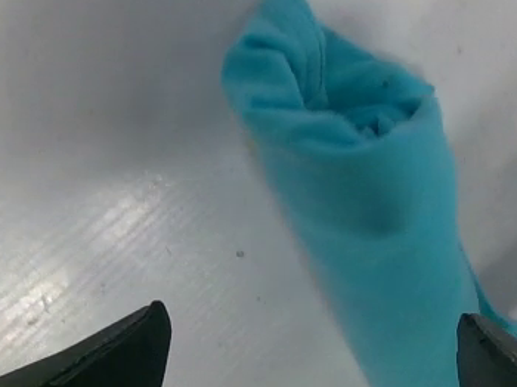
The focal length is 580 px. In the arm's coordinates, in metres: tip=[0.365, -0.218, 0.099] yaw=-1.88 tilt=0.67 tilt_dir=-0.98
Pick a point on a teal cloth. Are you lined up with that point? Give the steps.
Teal cloth: pixel (393, 306)
Spot straight below the gripper: (222, 225)
Error right in the image ≈ 0.052 m
Error up in the image ≈ -0.024 m
Image right, in the arm's axes = (cos(yaw), sin(yaw)) = (cos(-1.88), sin(-1.88)) = (-0.304, -0.953)
Image up, in the arm's axes = (-sin(yaw), cos(yaw)) = (0.953, -0.304)
Move = error right * image right + error up * image up = 0.052 * (-0.304, -0.953) + (-0.024) * (0.953, -0.304) = (-0.039, -0.042) m
Target = tip + move = (0.365, -0.218) + (-0.039, -0.042) = (0.326, -0.260) m
Distance to move = sqrt((-0.039)^2 + (-0.042)^2) = 0.057 m
Lined up (within 0.02 m)? 0.057 >= 0.02, so no
